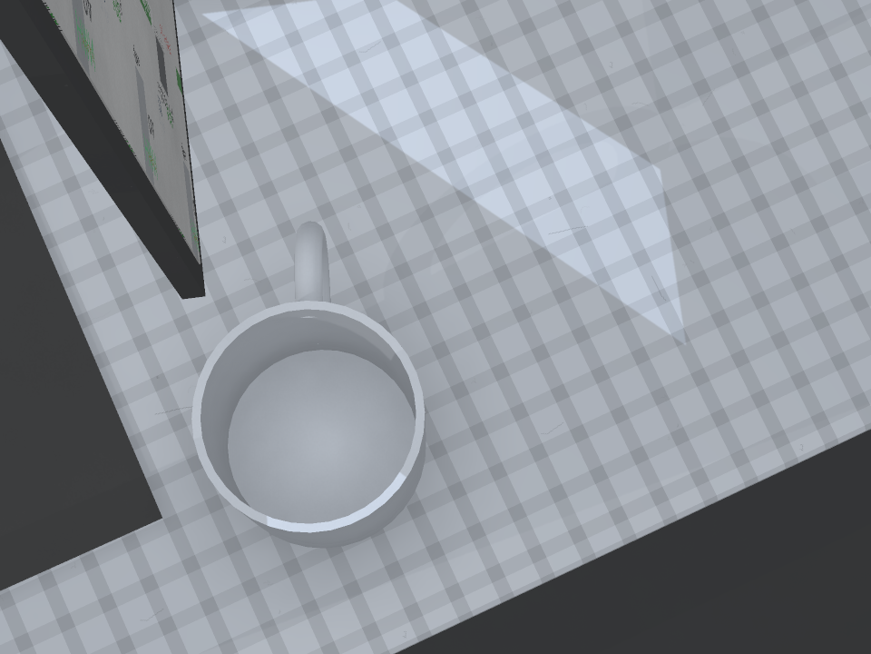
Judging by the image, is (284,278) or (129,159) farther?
(284,278)

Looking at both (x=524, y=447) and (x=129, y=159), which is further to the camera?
(x=524, y=447)

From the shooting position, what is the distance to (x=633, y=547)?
1.503 m

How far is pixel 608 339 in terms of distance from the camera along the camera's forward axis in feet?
2.550

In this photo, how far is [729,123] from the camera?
2.598 feet

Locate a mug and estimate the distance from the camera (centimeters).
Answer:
(311, 415), 76.8 centimeters

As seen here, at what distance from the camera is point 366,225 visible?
785mm

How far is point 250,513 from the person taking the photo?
672 mm

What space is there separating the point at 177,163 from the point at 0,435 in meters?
0.192

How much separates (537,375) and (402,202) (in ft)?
0.287

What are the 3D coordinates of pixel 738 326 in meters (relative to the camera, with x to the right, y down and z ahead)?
(0.119, 0.000, 0.778)

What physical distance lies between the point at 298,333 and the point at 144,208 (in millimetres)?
196

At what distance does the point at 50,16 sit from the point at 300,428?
0.377 m

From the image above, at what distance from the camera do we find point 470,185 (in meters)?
0.788

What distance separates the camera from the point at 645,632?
58.76 inches

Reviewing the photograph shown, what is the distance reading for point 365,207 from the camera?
78.6cm

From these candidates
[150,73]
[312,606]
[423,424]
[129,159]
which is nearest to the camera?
[129,159]

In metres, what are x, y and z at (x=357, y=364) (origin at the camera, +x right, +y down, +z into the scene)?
(-0.031, 0.015, 0.771)
